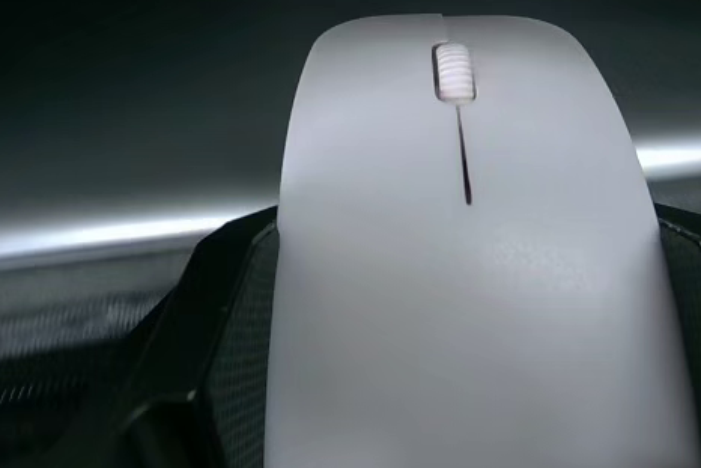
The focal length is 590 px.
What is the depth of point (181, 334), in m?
0.062
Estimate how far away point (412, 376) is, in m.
0.073
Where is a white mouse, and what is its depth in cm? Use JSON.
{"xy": [477, 372], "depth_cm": 7.3}
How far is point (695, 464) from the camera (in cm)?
7.0
